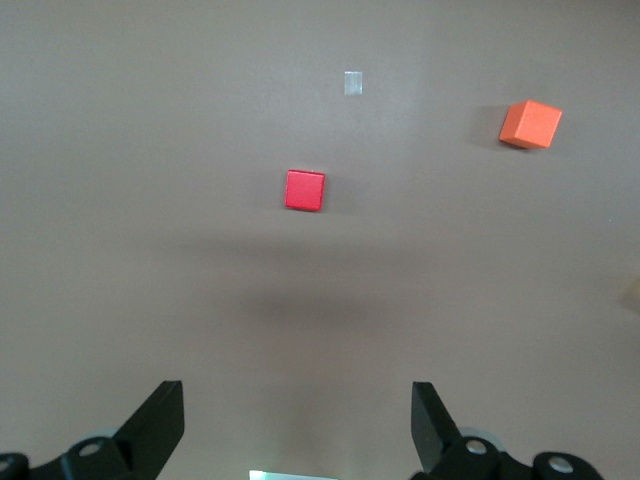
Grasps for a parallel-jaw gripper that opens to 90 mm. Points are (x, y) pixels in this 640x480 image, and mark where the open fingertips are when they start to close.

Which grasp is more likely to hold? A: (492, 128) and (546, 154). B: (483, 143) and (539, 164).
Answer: A

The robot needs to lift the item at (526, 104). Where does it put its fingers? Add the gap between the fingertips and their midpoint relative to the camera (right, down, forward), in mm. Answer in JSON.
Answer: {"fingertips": [[513, 155], [537, 96]], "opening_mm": 81, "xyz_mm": [276, -162, 527]}

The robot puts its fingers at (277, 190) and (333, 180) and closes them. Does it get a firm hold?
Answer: Yes

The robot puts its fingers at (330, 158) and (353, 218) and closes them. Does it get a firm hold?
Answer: No

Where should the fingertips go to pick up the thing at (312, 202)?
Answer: [[280, 186], [330, 191]]

